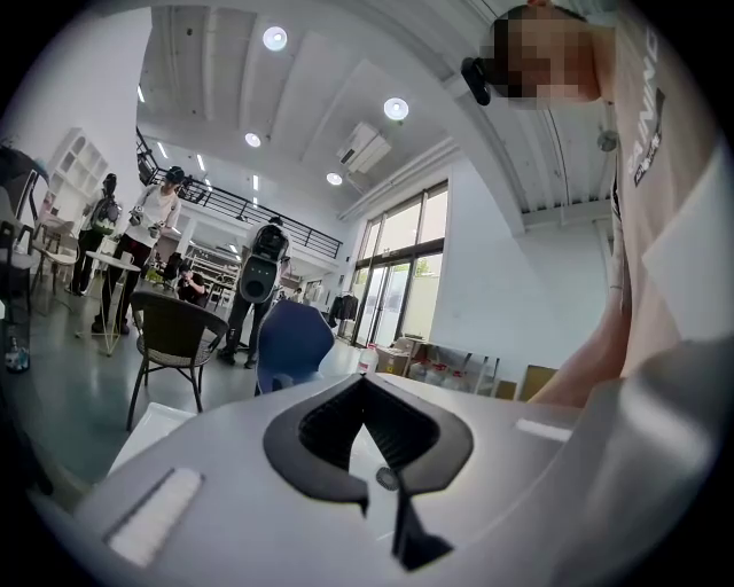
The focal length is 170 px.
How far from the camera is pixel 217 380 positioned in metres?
1.15

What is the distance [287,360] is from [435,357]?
1895 millimetres

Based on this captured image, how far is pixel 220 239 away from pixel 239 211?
1.20 m

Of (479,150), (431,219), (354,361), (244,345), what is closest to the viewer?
(479,150)

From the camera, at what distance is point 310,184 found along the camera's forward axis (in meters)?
5.30

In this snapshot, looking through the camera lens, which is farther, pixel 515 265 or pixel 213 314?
pixel 515 265

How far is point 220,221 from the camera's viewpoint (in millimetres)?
4170

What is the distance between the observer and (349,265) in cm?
535.3

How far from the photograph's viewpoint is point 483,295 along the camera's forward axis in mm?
2113

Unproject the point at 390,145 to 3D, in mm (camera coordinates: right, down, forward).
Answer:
(684, -3788, 3669)

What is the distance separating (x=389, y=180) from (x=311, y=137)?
271.9 cm

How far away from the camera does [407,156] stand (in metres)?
3.86

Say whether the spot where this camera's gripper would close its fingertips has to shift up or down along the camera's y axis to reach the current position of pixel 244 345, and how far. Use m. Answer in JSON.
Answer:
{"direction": "down", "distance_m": 0.703}

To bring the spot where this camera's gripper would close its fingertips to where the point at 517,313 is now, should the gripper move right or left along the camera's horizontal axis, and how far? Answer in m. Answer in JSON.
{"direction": "right", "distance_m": 1.855}

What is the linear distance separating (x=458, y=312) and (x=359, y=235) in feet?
13.37

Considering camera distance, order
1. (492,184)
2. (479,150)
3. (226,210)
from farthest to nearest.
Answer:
(226,210) → (492,184) → (479,150)

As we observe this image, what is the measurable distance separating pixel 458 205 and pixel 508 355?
2613 millimetres

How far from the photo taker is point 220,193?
13.907 feet

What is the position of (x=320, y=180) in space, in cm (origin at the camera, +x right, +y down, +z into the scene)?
(-153.1, -393.6, 543.7)

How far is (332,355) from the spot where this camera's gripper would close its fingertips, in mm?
3479

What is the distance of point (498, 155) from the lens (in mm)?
1192

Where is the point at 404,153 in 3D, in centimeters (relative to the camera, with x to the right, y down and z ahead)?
(105.7, -364.6, 378.8)

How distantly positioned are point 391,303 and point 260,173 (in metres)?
5.80

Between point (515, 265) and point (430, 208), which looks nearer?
point (515, 265)

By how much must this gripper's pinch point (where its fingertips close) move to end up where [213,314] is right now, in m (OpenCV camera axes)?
(-0.694, 0.052, 0.537)

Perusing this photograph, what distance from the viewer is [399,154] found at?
12.683ft

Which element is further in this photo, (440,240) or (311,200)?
(311,200)
